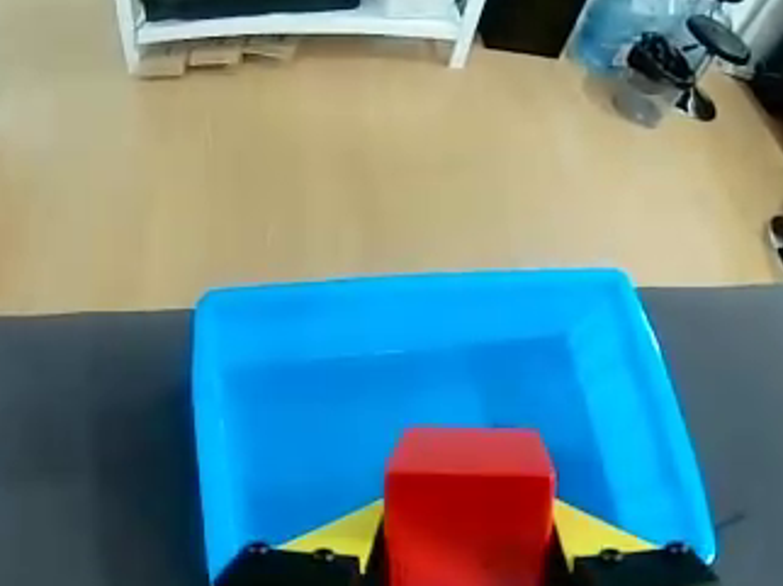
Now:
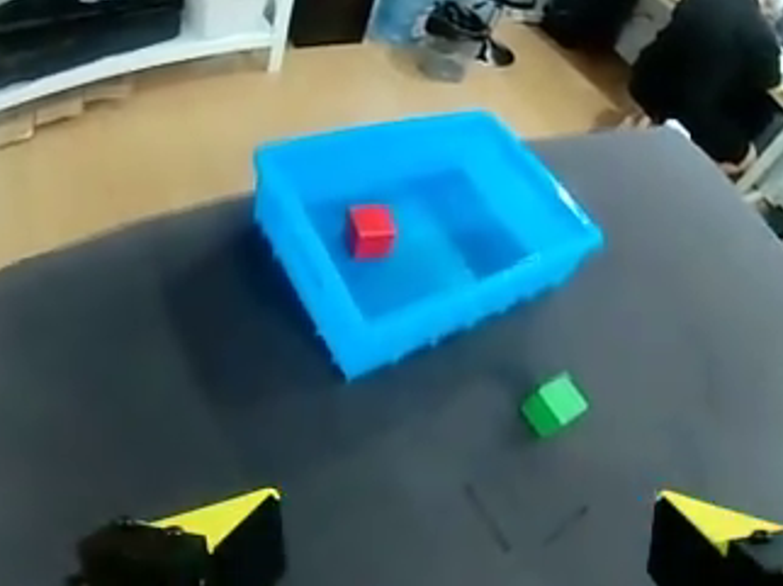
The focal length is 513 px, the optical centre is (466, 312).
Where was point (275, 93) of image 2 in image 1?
[454, 93]
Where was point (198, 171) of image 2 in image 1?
[341, 159]
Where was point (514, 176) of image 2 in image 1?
[627, 384]
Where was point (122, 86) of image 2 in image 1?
[286, 46]
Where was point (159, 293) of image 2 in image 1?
[88, 432]
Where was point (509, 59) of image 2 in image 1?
[710, 114]
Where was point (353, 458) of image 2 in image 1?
out of view
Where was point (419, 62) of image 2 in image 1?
[614, 95]
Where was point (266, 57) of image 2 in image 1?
[449, 50]
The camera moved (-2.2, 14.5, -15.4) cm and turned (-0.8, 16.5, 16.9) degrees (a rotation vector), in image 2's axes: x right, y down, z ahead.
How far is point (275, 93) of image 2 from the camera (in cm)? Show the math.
In image 1: (454, 93)
Lens distortion: too large to triangulate
Depth by eye ≈ 157.9 cm
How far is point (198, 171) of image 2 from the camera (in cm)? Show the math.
In image 1: (341, 159)
Lens distortion: too large to triangulate
Depth by eye ≈ 128.8 cm
